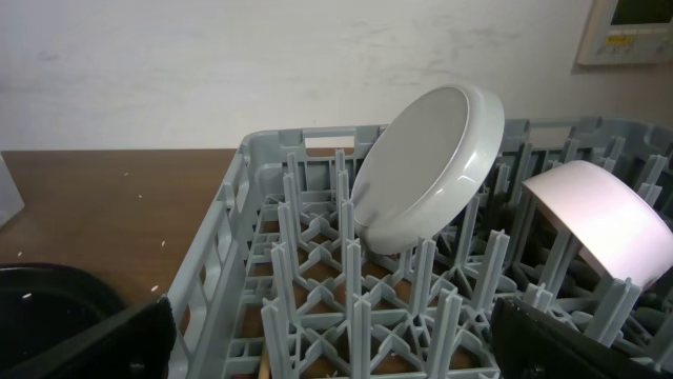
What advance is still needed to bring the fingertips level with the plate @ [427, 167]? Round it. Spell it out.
nineteen centimetres
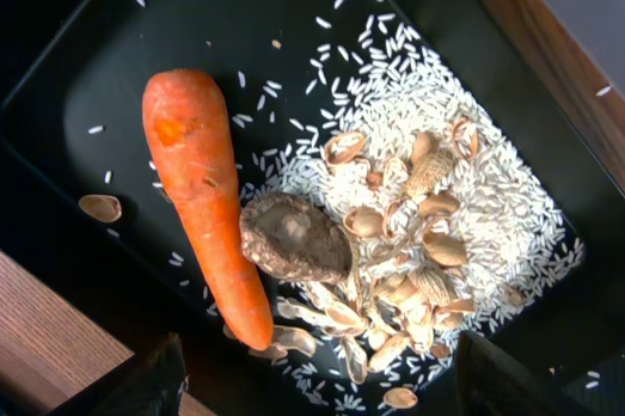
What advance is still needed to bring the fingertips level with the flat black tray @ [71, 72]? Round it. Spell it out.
eleven centimetres
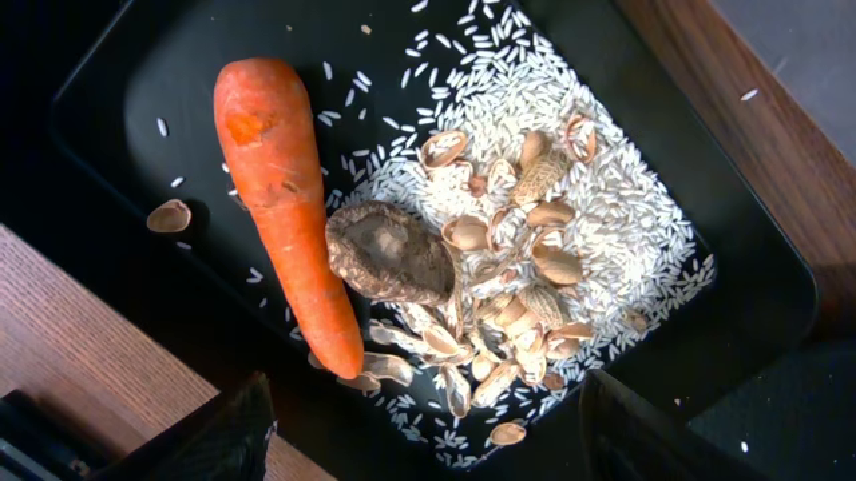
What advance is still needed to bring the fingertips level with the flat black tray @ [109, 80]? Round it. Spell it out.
ten centimetres
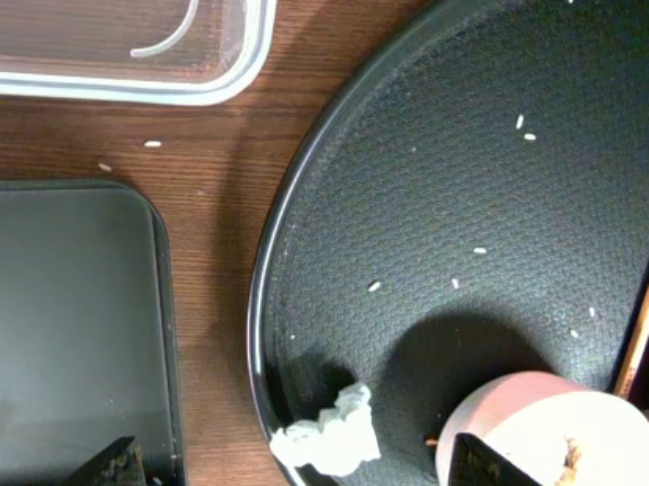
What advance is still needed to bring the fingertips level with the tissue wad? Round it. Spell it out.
thirteen centimetres
